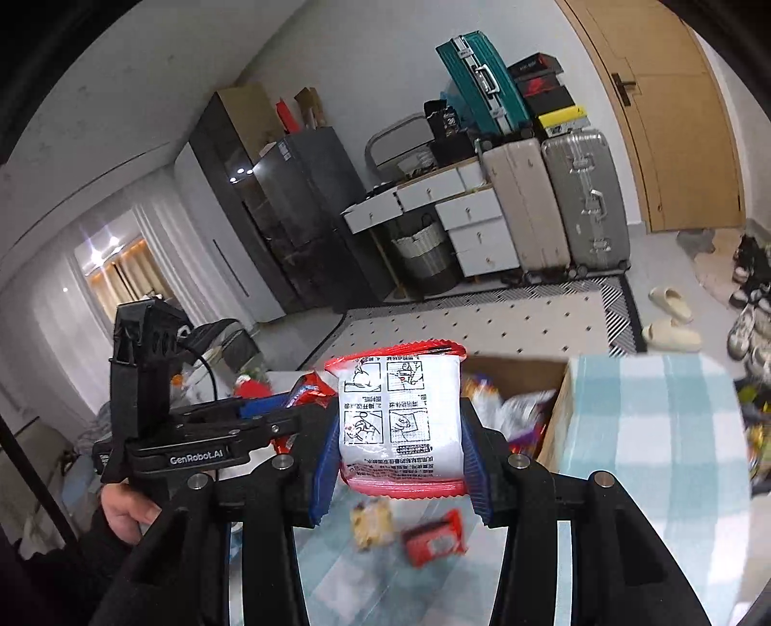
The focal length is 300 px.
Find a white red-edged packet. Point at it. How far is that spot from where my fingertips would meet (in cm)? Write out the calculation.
Where the fingertips would meet: at (399, 413), depth ≈ 12.9 cm
White red-edged packet: at (400, 419), depth ≈ 10.0 cm
Ahead = object depth - fingertip depth = 10.0 - 12.9 = -2.9 cm
Right of the fingertips ≈ 0.0 cm
Down from the fingertips ≈ -0.6 cm
Distance = √(ahead² + right² + down²) = √((-2.9)² + 0.0² + (-0.6)²) = 3.0 cm
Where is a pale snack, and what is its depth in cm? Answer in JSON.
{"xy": [371, 523], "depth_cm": 35.1}
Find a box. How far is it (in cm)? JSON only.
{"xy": [516, 376], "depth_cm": 40.9}
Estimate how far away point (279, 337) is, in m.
2.996
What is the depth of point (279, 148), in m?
1.841
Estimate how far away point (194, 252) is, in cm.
303.9
